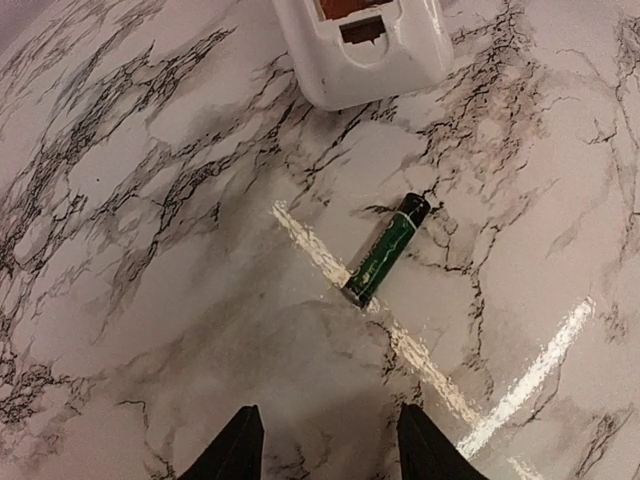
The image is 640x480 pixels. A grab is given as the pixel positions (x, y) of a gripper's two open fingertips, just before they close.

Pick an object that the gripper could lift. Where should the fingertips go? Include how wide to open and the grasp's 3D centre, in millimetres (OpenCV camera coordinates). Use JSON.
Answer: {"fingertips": [[350, 223], [427, 274]], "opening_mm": 32, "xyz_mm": [22, 1, 116]}

